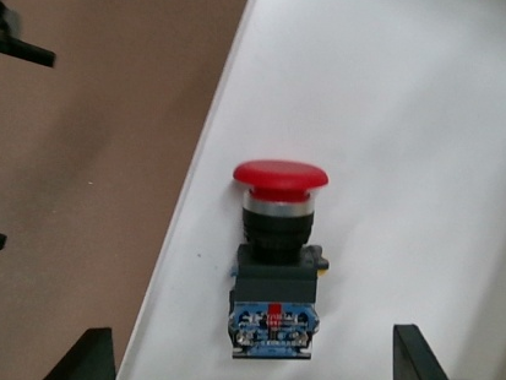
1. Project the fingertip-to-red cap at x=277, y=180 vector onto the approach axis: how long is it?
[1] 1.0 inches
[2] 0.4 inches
[1] 1.0 inches
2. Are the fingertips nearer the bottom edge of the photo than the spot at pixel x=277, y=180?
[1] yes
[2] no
[1] yes
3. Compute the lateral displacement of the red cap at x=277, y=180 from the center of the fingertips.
Right: 0.3 inches.
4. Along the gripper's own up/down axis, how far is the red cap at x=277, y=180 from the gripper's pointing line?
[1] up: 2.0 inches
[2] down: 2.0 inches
[1] up: 2.0 inches
